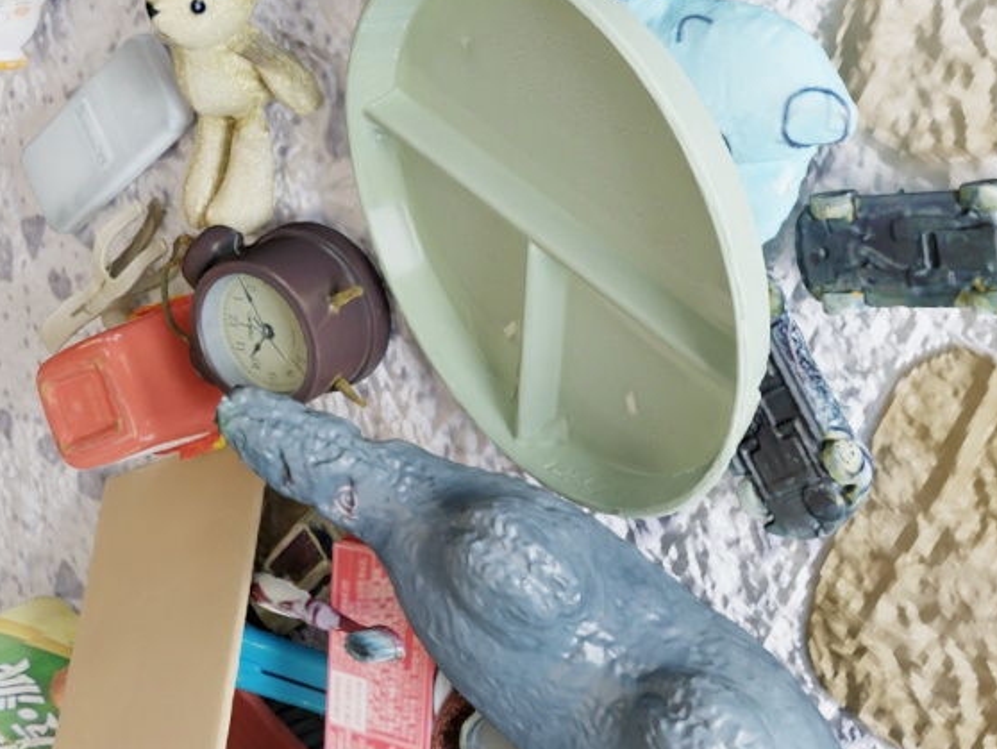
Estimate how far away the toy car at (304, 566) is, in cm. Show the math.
Edge pixels: (301, 506), (285, 638)
True span ≈ 6.6 cm
Span in pixels = √((301 − 285)² + (638 − 506)²) = 133 px
Focal length ≈ 1640 px
Depth = focal length × true span / span in pixels = 1640 × 6.6 / 133 = 81.4 cm
